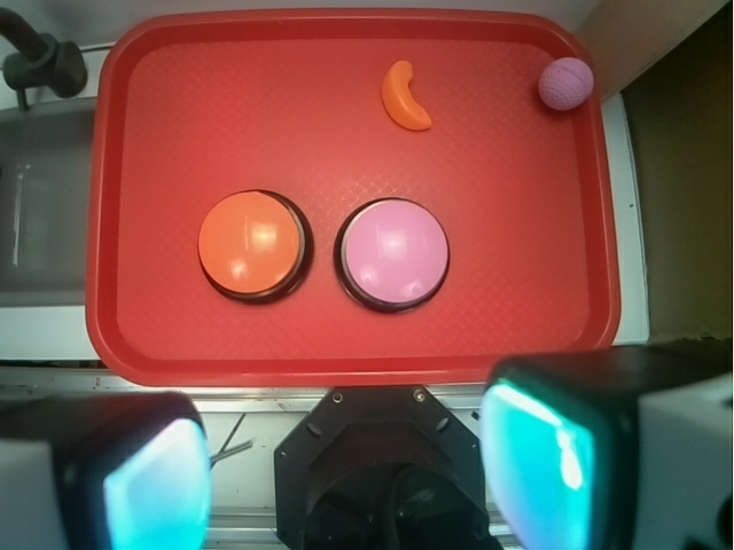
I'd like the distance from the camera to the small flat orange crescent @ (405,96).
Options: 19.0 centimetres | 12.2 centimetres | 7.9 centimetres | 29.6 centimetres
29.6 centimetres
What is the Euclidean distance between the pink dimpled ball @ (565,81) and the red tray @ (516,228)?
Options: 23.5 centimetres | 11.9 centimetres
11.9 centimetres
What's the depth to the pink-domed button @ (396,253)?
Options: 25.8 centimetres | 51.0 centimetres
25.8 centimetres
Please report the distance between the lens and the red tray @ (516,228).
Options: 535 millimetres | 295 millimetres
295 millimetres
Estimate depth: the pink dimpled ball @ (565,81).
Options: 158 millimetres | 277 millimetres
277 millimetres
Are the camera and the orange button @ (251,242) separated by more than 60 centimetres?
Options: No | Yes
No
